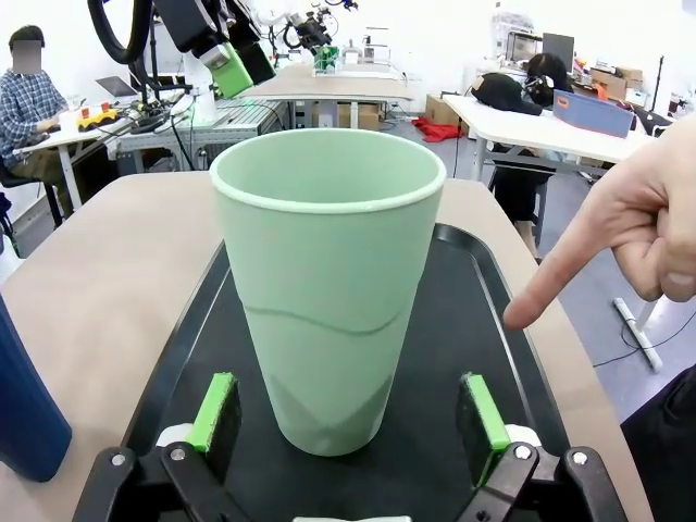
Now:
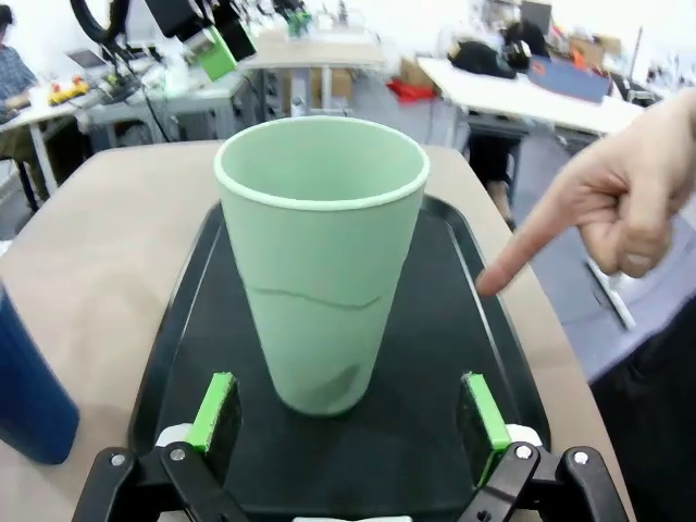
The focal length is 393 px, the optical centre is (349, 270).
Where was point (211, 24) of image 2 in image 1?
[226, 40]
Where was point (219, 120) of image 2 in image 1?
hidden
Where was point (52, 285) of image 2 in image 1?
[60, 303]
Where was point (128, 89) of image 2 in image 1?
[157, 119]
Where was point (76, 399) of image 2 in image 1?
[69, 418]
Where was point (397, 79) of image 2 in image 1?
[423, 117]
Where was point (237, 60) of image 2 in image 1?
[254, 80]
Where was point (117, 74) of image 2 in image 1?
[147, 104]
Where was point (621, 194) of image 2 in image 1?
[658, 209]
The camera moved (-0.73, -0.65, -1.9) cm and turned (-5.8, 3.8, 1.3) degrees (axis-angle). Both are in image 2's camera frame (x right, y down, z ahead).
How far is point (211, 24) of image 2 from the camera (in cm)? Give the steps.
Match in image 1: (226, 40)
Lens distortion: too large to triangulate
Depth by eye ~ 22.7 cm
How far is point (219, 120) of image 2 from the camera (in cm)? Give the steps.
Match in image 1: hidden, so can't triangulate
Depth by eye ~ 132.3 cm
